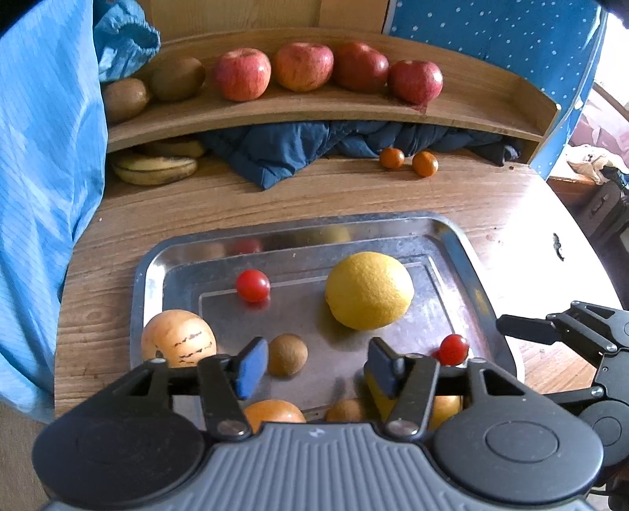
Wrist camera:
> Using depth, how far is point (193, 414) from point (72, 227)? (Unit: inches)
8.7 in
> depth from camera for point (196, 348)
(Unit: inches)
6.1 in
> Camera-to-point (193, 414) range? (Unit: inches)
6.6 in
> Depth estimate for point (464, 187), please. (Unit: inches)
13.1 in
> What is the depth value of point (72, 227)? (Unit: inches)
8.3 in
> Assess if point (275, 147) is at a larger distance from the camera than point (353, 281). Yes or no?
yes
